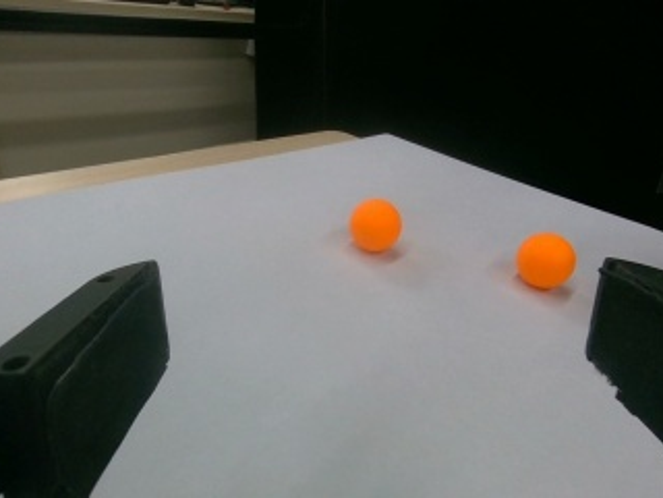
Measured in 3D, the distance from the point at [280, 252] to the point at [477, 374] is 163 millimetres.
Ranking the point at [477, 374] and the point at [202, 169] by depth, the farther comes out as the point at [202, 169].
Between the point at [361, 38] and the point at [284, 430], the nearer to the camera turns out to be the point at [284, 430].
The picture puts the point at [210, 154] at a depth of 561 millimetres.
The depth of the point at [280, 252] is 338 millimetres.
The distance of the point at [210, 154] from the point at [361, 38] is about 877 millimetres.
Measured in 3D, the distance from the point at [202, 169] to the point at [210, 451] is 323 millimetres.
In camera coordinates, the point at [210, 451] has a depth of 190 millimetres.
